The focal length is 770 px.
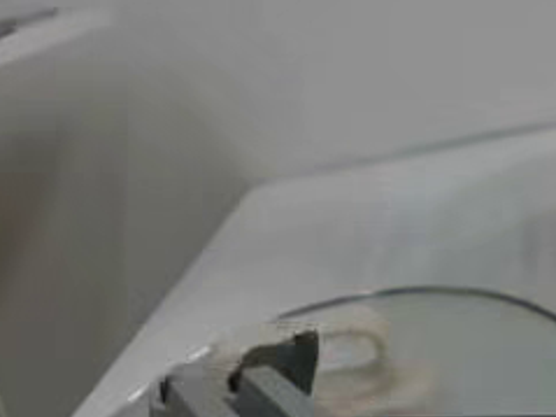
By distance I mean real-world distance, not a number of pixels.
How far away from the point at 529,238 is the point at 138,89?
0.458m

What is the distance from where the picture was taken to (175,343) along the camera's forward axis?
0.540 metres

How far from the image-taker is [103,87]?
2.718ft

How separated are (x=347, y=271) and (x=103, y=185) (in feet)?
1.305

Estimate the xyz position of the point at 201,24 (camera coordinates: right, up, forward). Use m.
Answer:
(-0.073, 0.181, 0.774)

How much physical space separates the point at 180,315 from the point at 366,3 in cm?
34.4

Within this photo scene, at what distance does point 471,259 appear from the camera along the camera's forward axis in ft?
1.696

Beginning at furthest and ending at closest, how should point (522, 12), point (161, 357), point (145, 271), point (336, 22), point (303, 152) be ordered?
point (145, 271), point (303, 152), point (336, 22), point (522, 12), point (161, 357)

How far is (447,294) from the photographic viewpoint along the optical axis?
47.1 cm

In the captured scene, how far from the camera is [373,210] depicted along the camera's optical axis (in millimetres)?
654

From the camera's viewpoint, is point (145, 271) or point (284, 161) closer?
point (284, 161)

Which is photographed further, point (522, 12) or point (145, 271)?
point (145, 271)

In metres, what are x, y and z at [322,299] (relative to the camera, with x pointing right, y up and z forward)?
(0.032, -0.061, 0.528)

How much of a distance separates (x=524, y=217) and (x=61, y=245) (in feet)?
1.828

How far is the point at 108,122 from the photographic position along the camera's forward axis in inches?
33.14

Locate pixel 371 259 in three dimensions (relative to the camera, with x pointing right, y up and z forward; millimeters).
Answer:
(70, -38, 565)

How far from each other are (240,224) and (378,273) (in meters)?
0.209

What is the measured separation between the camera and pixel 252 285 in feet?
1.916

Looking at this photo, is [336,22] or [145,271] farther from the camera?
[145,271]

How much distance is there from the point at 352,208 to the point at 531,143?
18.3cm

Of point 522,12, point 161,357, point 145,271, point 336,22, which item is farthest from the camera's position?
point 145,271

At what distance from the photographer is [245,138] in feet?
2.658

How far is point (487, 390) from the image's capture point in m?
0.376
